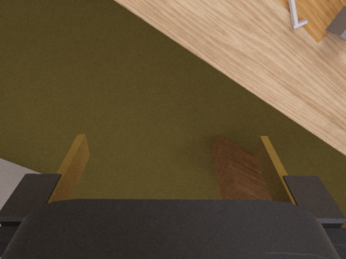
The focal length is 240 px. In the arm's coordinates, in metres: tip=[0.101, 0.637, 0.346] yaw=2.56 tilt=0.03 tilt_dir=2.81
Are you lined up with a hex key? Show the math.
Hex key: pixel (295, 14)
Going straight down, the gripper lands at: (167, 20)
Error right in the image ≈ 0.191 m
Error up in the image ≈ 0.012 m
Image right, in the arm's axes = (cos(yaw), sin(yaw)) = (cos(2.56), sin(2.56)) = (-0.836, 0.549)
Image up, in the arm's axes = (-sin(yaw), cos(yaw)) = (-0.549, -0.836)
Move = error right × image right + error up × image up = 0.191 × (-0.836, 0.549) + 0.012 × (-0.549, -0.836) = (-0.166, 0.095) m
Goal = tip + move = (0.101, 0.637) + (-0.166, 0.095) = (-0.065, 0.732) m
Length of the move = √((-0.166)² + 0.095²) = 0.191 m
Lined up (within 0.02 m)? 0.191 ≥ 0.02, so no
